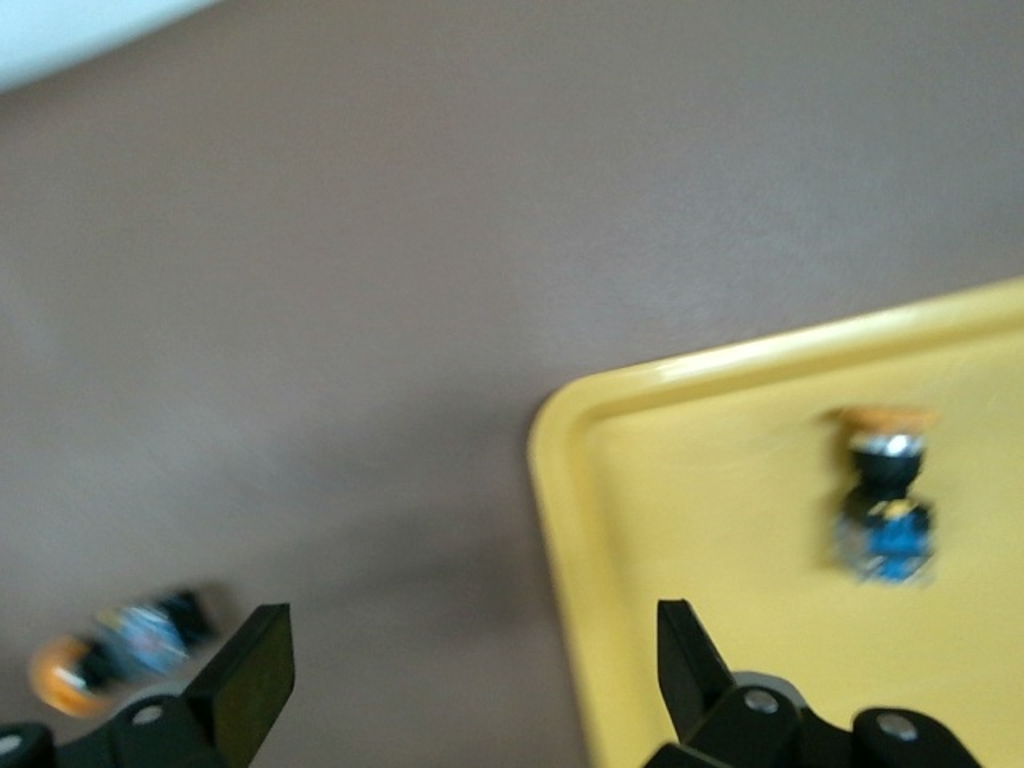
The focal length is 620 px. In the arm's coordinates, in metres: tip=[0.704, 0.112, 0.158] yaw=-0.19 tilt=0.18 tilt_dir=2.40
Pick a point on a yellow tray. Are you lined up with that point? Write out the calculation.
Yellow tray: at (692, 476)
Going straight down, the gripper lands at: (539, 494)
Gap right in the image: about 0.078 m
Gap up in the image: about 0.010 m
Image right, in the arm's axes = (cos(yaw), sin(yaw)) = (cos(-0.19), sin(-0.19)) = (0.982, -0.189)
Image up, in the arm's axes = (-sin(yaw), cos(yaw)) = (0.189, 0.982)
Move = gap right * image right + gap up * image up = 0.078 * (0.982, -0.189) + 0.010 * (0.189, 0.982) = (0.078, -0.005) m
New position = tip + move = (0.704, 0.112) + (0.078, -0.005) = (0.782, 0.107) m
Distance to move = sqrt(0.078^2 + (-0.005)^2) = 0.078 m
Lined up (within 0.02 m)? 0.078 >= 0.02, so no
